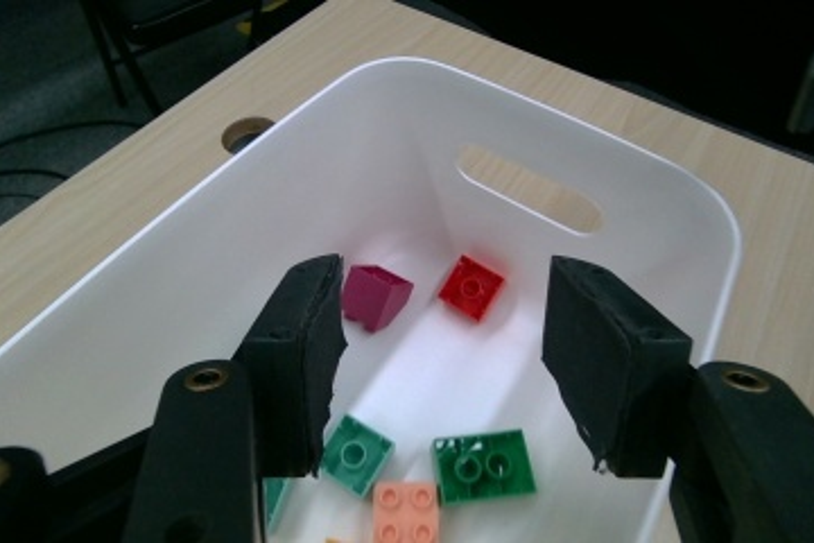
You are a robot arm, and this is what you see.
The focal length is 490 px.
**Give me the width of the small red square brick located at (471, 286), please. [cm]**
2.9

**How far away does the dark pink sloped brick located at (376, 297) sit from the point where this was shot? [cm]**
29.9

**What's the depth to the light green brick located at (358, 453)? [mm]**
254

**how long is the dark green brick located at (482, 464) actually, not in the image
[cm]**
4.6

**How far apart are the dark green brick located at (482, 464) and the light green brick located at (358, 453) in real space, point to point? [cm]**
6.4

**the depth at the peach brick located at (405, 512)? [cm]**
23.8

